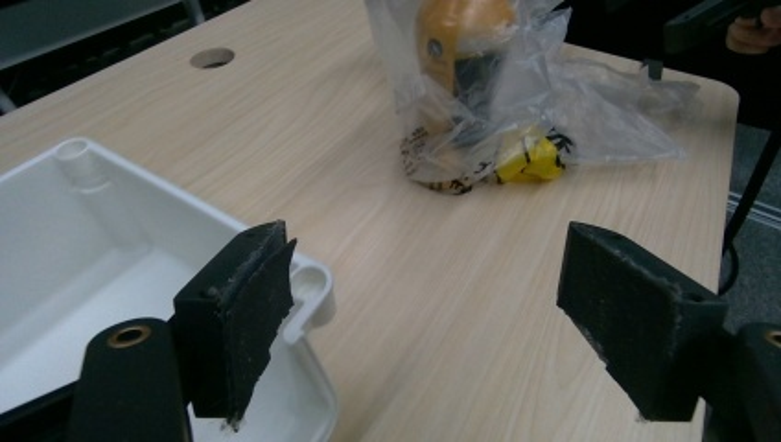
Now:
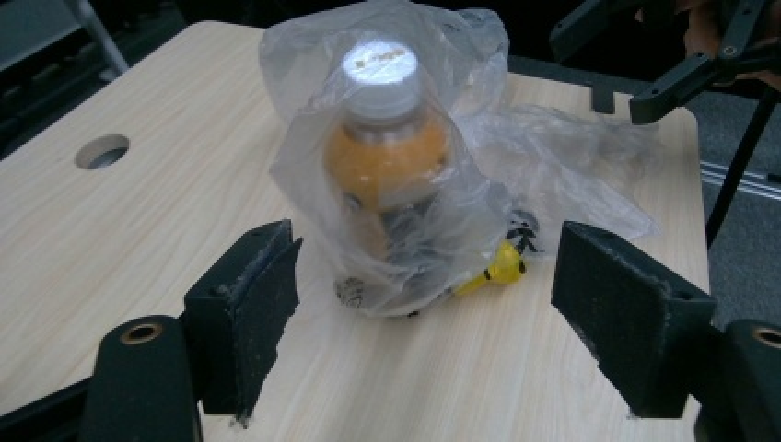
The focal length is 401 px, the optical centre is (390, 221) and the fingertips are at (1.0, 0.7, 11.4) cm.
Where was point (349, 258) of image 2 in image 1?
[422, 102]
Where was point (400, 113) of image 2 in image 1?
out of view
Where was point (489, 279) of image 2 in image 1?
[528, 162]
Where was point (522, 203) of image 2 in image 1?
[563, 129]
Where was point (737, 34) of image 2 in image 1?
out of view
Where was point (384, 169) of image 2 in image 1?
[465, 16]
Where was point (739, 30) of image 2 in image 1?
out of view
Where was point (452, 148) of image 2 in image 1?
[519, 9]
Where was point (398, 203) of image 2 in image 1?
[471, 50]
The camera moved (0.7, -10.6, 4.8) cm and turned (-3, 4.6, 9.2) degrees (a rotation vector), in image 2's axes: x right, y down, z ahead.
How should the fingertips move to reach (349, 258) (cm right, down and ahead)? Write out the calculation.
Match in image 1: (422, 102)
Lens distortion: small
With the camera's turn undone = (422, 102) rotated by (3, -4.6, -9.2) degrees = (369, 78)
Disparity in y = 78 - 258 = -180 px
Pixels from centre = 78 - 221 = -143 px
Depth = (focal length * move down - pixels from centre * move ahead) / disparity = (401 * (-10.6) - (-143) * 4.8) / (-180) = (-4250.6 - (-686.4)) / (-180) = -3564.2 / (-180) = 19.8 cm
Right of the camera = (x - centre x) * depth / focal length = (349 - 390) * 19.8 / 401 = -2.0 cm
Down from the camera = (y - centre y) * depth / focal length = (258 - 221) * 19.8 / 401 = 1.8 cm
Offset = (right, down, depth) - fingertips = (-2.0, 1.8, 19.8) - (1.0, 0.7, 11.4) = (-3.0, 1.1, 8.4) cm
Is that point where the fingertips would close? no
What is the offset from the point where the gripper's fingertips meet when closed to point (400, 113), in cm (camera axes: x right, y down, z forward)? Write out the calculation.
Match in image 1: out of view, so can't triangulate
Depth ~ 15.6 cm
Right of the camera = (x - centre x) * depth / focal length = (400 - 390) * 15.6 / 401 = 0.4 cm
Down from the camera = (y - centre y) * depth / focal length = (113 - 221) * 15.6 / 401 = -4.2 cm
Offset = (right, down, depth) - fingertips = (0.4, -4.2, 15.6) - (1.0, 0.7, 11.4) = (-0.6, -4.9, 4.2) cm
Is that point where the fingertips would close? no
